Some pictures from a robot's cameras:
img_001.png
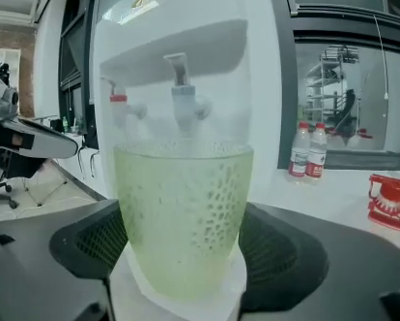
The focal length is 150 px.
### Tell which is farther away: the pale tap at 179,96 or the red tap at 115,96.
red tap

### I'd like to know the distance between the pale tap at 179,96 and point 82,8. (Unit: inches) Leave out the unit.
105.9

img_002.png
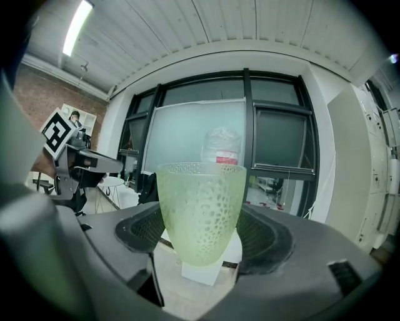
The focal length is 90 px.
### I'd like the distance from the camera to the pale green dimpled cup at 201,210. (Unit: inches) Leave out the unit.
2.3

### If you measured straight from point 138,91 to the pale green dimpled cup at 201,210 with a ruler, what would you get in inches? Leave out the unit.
113.9

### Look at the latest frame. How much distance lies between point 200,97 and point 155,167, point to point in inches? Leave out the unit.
54.5

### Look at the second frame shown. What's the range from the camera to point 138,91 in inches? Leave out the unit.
72.2

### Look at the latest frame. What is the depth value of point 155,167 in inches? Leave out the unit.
59.0

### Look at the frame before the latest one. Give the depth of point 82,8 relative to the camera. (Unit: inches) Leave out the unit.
37.7

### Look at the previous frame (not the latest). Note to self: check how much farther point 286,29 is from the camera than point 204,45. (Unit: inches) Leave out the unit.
11.9

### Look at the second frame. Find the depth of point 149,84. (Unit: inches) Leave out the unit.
65.2

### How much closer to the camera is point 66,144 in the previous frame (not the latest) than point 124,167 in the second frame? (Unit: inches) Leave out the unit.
67.0

